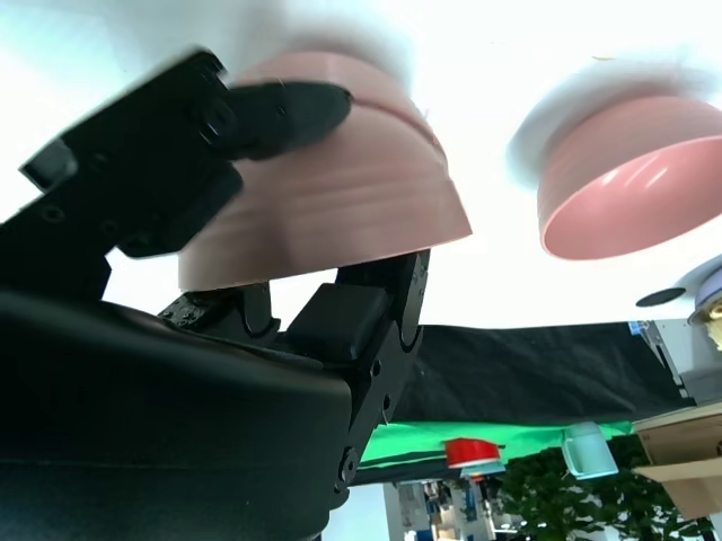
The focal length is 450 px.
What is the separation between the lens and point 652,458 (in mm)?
1587

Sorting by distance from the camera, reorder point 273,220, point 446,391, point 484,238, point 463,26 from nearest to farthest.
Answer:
point 273,220, point 463,26, point 484,238, point 446,391

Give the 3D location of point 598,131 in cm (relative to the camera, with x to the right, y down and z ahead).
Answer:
(13.5, -8.2, 25.3)

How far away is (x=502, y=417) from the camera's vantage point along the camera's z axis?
0.760m

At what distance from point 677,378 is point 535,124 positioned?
821mm

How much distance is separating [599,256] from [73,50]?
321mm

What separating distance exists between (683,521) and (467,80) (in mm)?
3840

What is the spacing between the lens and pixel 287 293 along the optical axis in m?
0.417

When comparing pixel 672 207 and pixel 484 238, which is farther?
pixel 484 238

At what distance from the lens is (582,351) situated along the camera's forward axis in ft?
2.696

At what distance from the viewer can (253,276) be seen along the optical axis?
106 millimetres

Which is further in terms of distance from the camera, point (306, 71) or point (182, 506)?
point (306, 71)

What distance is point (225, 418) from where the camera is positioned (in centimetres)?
6.6

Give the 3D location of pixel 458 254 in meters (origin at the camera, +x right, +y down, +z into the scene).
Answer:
(0.085, -0.018, 0.402)

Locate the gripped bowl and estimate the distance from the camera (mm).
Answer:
(340, 192), 117 mm

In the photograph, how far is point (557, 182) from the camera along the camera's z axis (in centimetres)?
25.7

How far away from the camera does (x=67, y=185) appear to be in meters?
0.065

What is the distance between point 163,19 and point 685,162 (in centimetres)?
29.9
